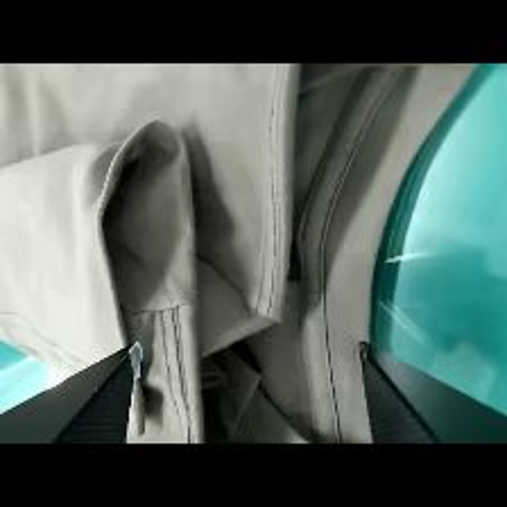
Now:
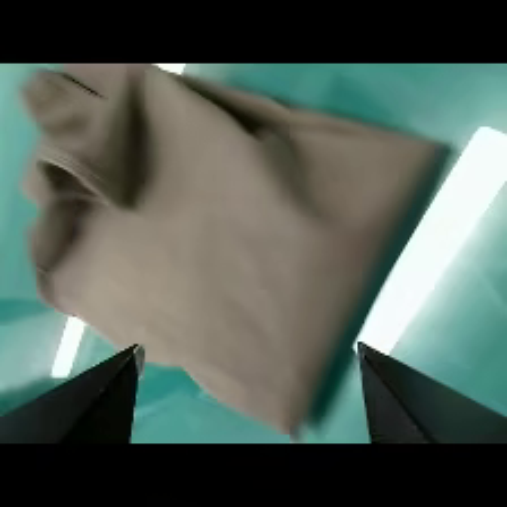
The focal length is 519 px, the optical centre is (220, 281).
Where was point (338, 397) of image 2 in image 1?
out of view
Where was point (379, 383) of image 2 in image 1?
on the gripper
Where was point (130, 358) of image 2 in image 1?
on the gripper
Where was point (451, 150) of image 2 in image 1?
out of view
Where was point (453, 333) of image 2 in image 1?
out of view
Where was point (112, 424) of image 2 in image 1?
on the gripper
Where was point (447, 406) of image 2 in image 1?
on the gripper
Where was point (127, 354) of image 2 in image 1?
on the gripper
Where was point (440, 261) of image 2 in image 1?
out of view
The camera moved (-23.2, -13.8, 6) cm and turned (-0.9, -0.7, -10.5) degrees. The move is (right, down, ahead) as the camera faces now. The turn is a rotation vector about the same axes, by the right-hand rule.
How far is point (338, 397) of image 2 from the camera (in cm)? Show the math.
Match in image 1: out of view, so can't triangulate
Depth: about 29.2 cm
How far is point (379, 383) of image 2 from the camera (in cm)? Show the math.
Match in image 1: it moves with the camera, so can't triangulate
Depth: about 15.2 cm
